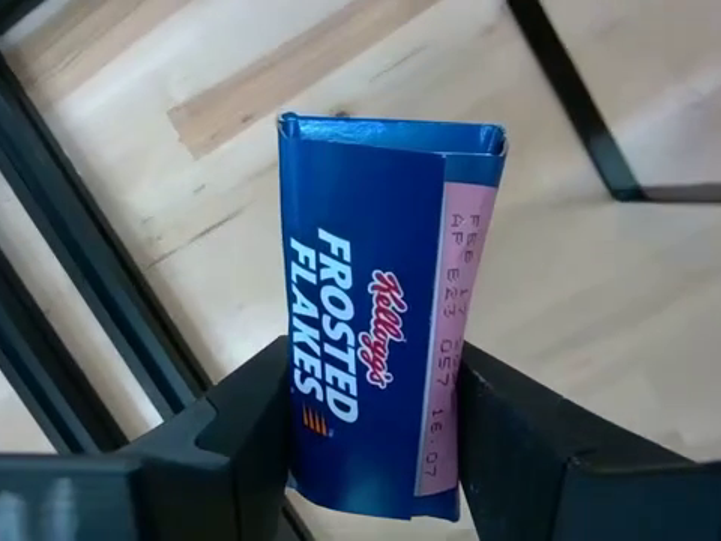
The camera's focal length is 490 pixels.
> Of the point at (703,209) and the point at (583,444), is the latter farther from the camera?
no
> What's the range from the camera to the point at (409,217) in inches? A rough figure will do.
3 inches
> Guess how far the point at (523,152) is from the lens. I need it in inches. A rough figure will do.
8 inches
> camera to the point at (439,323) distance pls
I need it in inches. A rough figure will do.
3 inches
